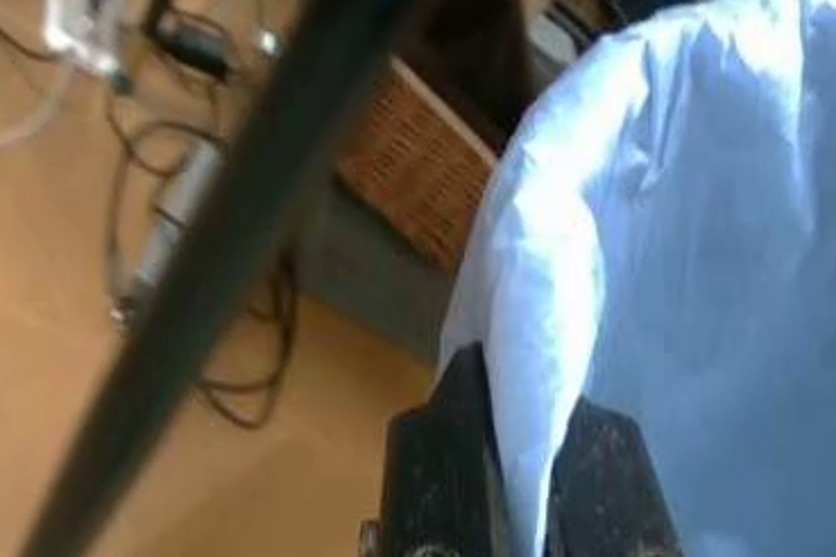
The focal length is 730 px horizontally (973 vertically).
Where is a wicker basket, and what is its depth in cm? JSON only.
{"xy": [413, 161], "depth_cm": 109.9}
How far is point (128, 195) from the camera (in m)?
1.029
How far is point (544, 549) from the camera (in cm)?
9.9
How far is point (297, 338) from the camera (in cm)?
110.7
